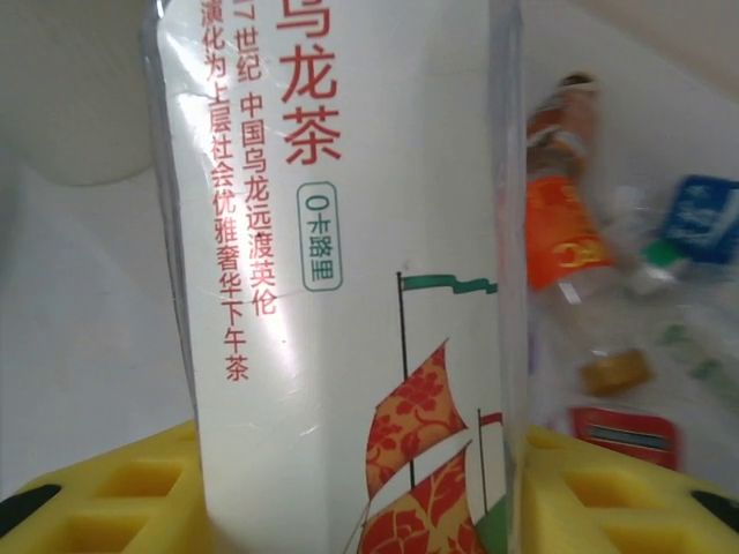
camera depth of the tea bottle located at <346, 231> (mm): 56
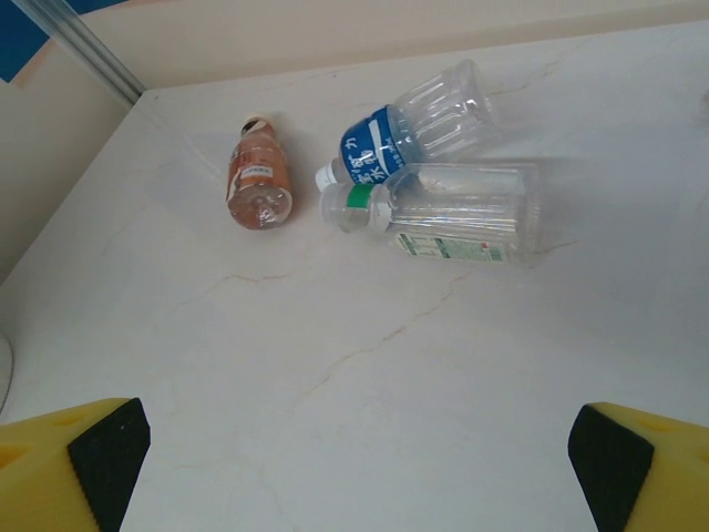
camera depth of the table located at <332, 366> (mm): 322
